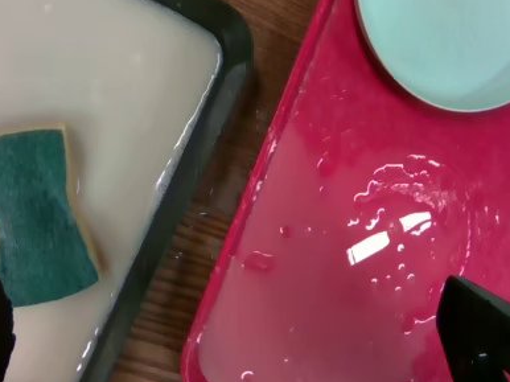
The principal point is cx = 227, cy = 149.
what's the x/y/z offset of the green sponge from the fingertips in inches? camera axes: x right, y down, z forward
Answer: (-4.2, 0.1, 5.4)
